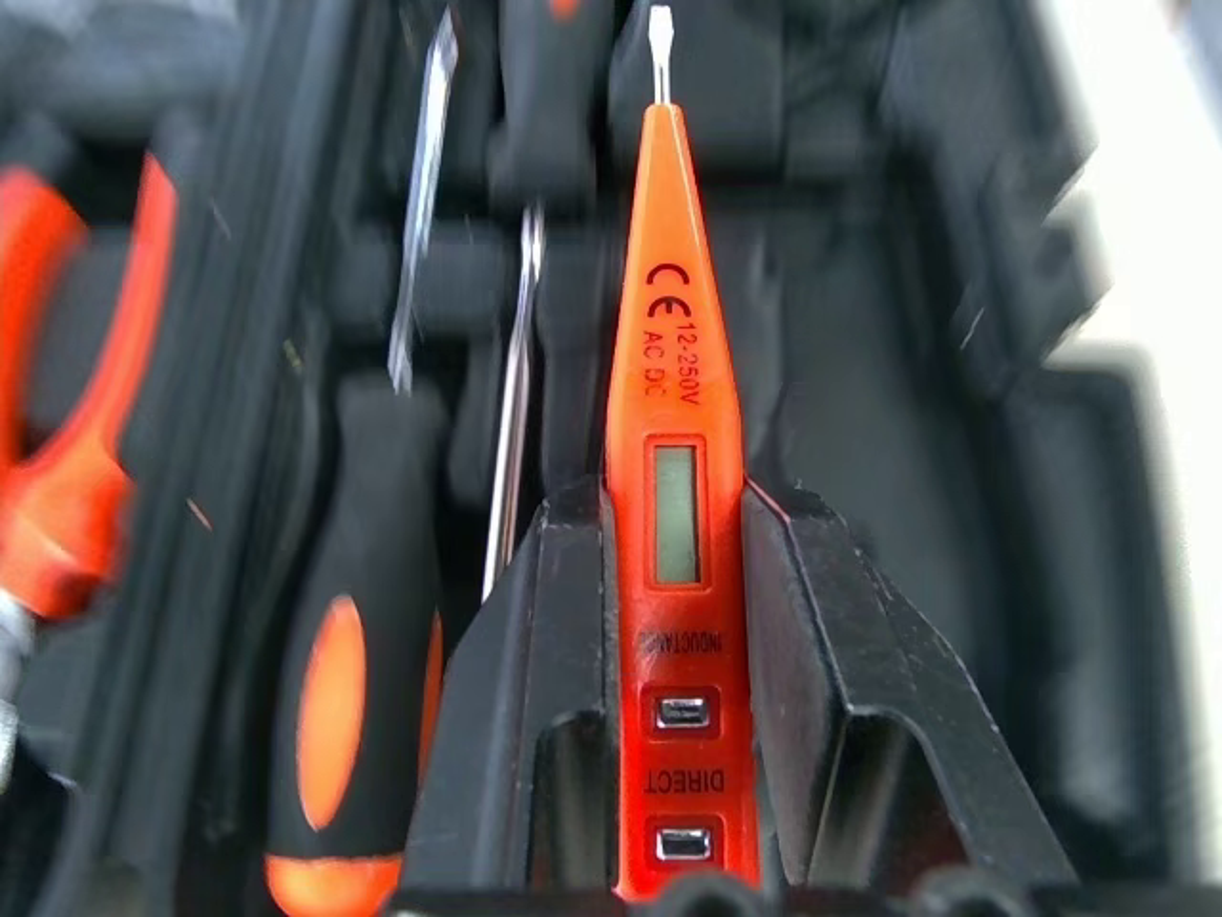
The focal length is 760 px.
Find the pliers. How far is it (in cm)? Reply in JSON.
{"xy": [75, 478], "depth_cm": 12.7}
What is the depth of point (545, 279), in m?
0.137
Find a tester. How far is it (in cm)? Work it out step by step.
Pixel: (669, 501)
Edge pixels: (607, 454), (741, 451)
Span in the image = √((741 − 607)² + (454 − 451)²) = 134 px
Physical span ≈ 1.7 cm
Depth = focal length × physical span / span in the image = 760 × 1.7 / 134 = 9.6 cm
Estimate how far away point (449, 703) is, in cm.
6.0
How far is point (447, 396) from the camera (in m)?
0.137
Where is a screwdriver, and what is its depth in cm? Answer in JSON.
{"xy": [344, 707], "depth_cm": 11.2}
